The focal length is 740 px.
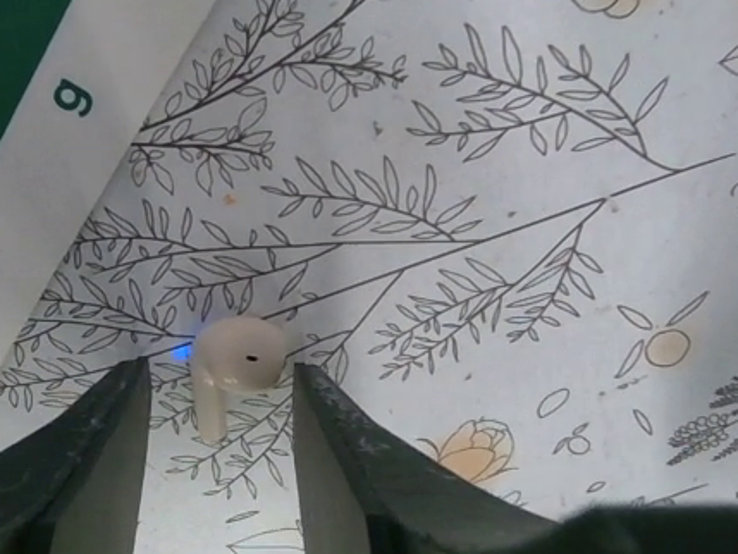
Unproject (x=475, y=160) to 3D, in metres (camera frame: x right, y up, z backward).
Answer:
(0.019, 0.021, -0.143)

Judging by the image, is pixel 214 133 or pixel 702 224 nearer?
pixel 214 133

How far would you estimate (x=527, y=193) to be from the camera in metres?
0.148

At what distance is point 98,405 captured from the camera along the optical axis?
0.354 feet

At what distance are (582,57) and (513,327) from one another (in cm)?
5.4

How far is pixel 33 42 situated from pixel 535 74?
8.8 cm

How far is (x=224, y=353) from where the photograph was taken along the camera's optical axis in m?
0.145

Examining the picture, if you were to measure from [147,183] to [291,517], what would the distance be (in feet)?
0.281

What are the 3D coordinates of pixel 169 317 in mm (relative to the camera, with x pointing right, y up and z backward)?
(-40, -8, -144)

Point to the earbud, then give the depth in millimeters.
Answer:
(238, 358), 145 millimeters

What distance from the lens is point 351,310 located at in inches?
5.95

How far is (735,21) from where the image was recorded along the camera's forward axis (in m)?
0.142

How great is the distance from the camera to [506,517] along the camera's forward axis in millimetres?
78

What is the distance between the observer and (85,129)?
0.125m

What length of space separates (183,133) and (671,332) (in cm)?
10.9

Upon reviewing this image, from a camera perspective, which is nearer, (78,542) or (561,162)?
(78,542)

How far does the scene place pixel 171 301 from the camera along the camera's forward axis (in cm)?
14.3

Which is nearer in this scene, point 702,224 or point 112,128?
point 112,128
